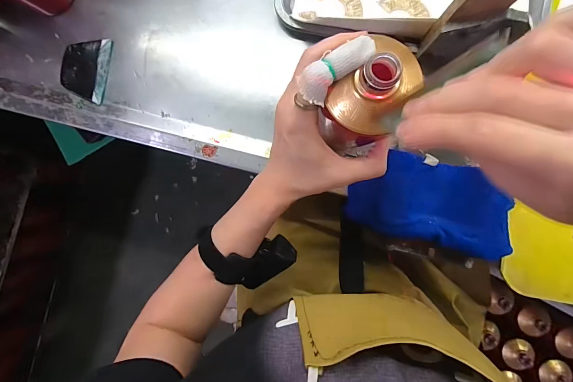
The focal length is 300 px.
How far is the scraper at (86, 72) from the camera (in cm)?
42.1
